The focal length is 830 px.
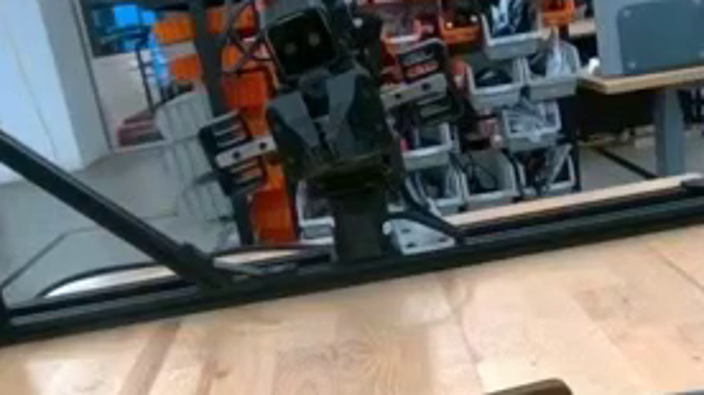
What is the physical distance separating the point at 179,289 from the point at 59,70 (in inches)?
164.03

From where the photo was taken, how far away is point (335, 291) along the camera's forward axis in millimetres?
738

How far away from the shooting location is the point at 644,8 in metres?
2.144

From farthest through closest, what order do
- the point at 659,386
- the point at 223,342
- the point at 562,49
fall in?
the point at 562,49 > the point at 223,342 > the point at 659,386

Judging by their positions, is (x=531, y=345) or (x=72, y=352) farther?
(x=72, y=352)

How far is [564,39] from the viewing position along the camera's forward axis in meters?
2.230

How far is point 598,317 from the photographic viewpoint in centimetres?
58.5

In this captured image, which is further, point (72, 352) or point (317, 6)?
point (72, 352)

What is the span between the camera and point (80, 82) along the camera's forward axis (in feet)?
15.274

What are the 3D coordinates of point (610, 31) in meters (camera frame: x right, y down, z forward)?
(0.661, -0.417, 2.168)

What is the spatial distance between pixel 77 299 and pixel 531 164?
1653 millimetres

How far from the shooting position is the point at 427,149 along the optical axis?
89.09 inches

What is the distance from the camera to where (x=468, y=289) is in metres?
0.685

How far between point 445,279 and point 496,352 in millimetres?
170

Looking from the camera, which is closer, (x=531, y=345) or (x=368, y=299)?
(x=531, y=345)

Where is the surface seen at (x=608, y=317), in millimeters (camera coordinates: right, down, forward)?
(182, 85, 582)

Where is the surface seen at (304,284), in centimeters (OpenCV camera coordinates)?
(-4.2, 7.9, 75.1)

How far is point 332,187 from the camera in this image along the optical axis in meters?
0.749

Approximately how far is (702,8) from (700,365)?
1839 mm

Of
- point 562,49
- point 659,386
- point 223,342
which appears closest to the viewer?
point 659,386

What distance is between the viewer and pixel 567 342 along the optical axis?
1.811 feet

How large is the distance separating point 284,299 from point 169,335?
0.346ft

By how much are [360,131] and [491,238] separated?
0.741 ft
